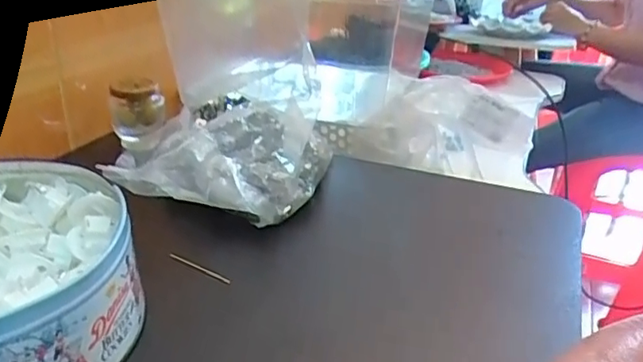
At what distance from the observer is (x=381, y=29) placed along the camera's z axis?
0.933m

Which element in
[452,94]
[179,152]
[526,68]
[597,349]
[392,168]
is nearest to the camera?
[597,349]

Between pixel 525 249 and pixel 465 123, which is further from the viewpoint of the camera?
pixel 465 123

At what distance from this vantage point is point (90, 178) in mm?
402

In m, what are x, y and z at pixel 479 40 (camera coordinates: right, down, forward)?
(0.385, -0.343, 1.379)

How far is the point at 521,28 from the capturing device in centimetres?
126.1

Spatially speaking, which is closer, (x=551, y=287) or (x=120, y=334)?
(x=120, y=334)

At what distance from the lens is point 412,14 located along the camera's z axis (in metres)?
1.326

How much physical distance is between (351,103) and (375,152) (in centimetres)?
37.5

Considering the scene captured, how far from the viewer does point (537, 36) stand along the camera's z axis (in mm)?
1274

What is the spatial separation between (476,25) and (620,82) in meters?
0.345

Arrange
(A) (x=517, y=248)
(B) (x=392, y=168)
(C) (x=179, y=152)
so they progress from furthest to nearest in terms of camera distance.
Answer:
(B) (x=392, y=168)
(A) (x=517, y=248)
(C) (x=179, y=152)

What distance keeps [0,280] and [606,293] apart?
6.441ft

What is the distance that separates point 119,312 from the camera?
1.051ft

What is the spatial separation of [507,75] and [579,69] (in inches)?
19.02

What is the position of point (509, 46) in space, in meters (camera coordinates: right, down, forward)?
(0.438, -0.314, 1.321)

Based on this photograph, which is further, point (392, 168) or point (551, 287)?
point (392, 168)

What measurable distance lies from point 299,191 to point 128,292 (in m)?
0.197

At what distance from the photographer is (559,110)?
4.544 ft

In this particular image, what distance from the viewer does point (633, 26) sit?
1064mm

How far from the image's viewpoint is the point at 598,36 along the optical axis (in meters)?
1.270

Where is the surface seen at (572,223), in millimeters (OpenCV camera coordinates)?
(218, 37, 492)

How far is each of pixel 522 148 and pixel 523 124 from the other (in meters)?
0.038
